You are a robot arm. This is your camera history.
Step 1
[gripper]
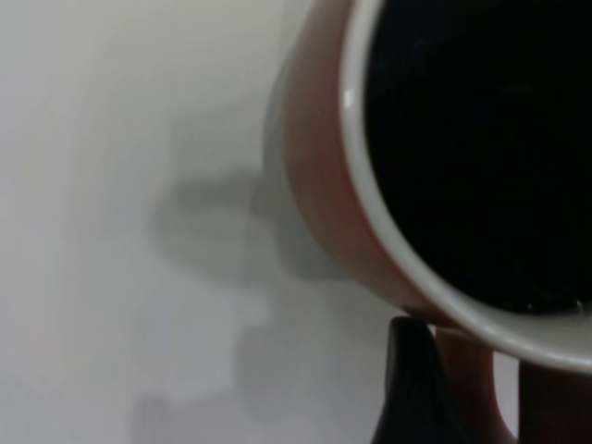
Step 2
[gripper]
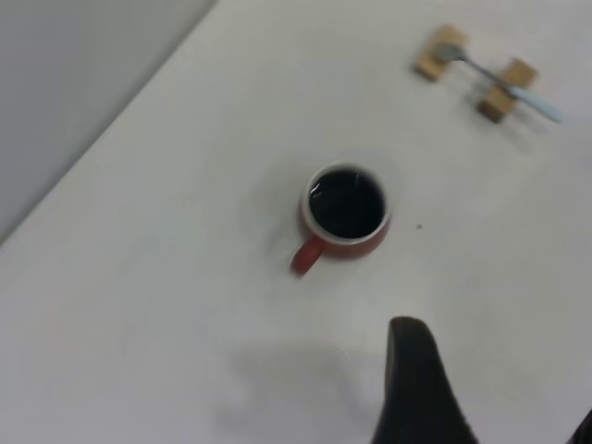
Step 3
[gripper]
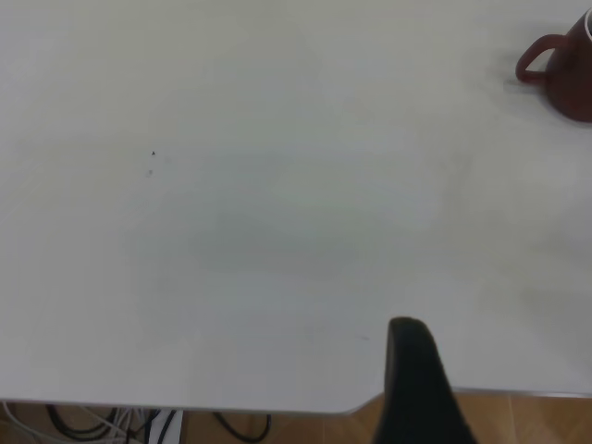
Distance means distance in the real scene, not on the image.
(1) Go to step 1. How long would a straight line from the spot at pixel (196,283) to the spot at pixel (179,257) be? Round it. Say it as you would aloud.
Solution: one centimetre
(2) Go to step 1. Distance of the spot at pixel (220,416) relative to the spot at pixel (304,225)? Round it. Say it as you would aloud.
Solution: seven centimetres
